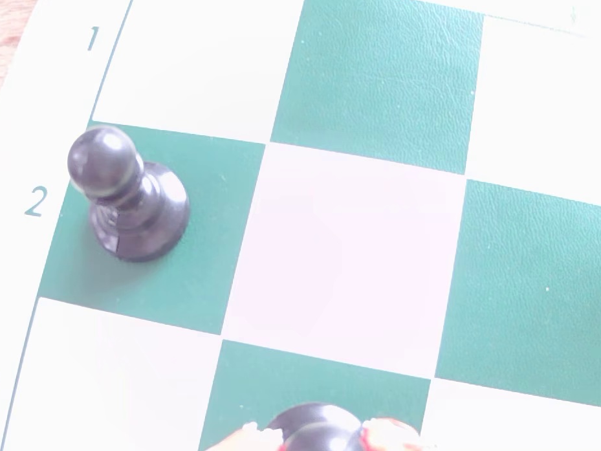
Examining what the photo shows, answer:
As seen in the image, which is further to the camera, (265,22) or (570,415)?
(265,22)

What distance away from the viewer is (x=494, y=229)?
14.1 centimetres

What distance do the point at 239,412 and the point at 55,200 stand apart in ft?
0.182

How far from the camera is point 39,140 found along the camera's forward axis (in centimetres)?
15.6

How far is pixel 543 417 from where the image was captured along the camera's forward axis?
0.130 meters

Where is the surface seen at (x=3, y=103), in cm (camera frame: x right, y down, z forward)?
(-6.4, -2.7, 16.0)

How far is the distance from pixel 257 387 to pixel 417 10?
8.2 cm

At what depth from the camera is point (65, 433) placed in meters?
0.137

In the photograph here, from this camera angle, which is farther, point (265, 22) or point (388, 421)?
point (265, 22)

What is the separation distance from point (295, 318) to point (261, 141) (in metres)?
0.035

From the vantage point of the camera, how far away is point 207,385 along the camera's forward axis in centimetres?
13.7

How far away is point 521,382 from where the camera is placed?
0.433 ft

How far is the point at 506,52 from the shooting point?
5.99 inches

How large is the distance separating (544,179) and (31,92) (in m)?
0.106

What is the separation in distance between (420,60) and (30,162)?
8.1 centimetres

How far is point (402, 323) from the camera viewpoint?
0.137 meters

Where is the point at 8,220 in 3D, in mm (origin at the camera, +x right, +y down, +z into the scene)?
(-58, -2, 151)

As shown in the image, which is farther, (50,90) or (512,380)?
(50,90)

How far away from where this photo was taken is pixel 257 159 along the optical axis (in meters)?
0.150

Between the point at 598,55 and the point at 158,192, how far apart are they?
92mm

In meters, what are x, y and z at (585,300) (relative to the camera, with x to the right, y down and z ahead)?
(0.051, 0.013, 0.135)
